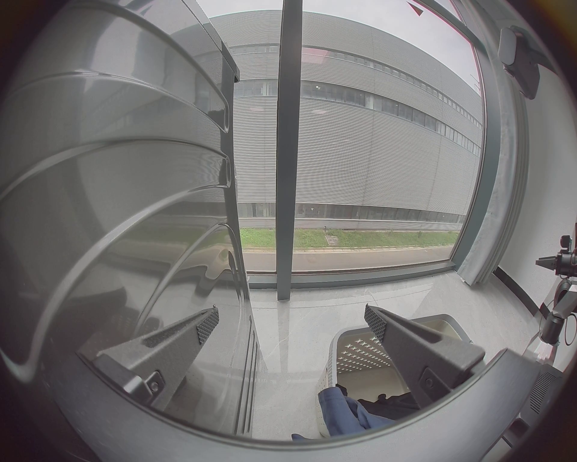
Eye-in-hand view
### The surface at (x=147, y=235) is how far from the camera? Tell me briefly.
About 80 millimetres from the camera.

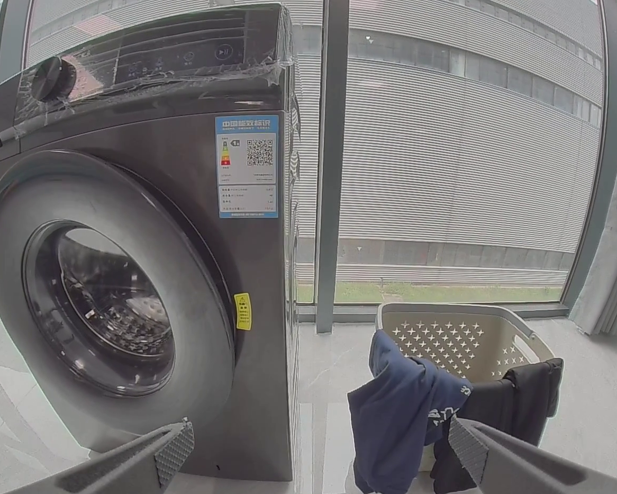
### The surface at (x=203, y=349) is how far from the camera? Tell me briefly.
About 313 millimetres from the camera.

